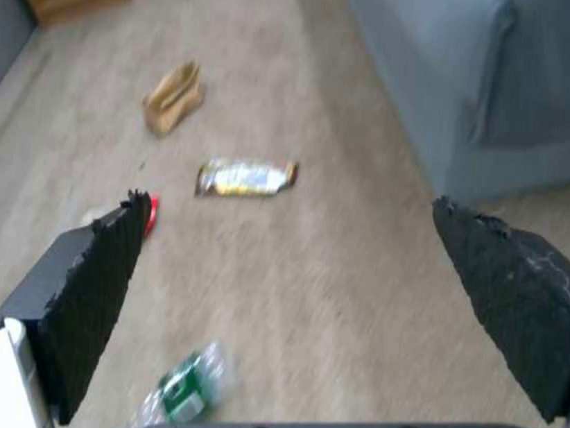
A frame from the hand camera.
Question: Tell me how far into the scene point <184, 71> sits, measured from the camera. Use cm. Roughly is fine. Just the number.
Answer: 85

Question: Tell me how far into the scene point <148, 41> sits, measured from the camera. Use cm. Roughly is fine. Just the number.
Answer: 113

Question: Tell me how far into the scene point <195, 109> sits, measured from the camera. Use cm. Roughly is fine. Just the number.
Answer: 85

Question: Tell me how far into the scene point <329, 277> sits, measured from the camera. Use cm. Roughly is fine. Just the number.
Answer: 54

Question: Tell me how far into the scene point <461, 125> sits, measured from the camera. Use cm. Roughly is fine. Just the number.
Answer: 45

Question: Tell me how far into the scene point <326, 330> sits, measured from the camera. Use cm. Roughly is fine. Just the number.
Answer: 49

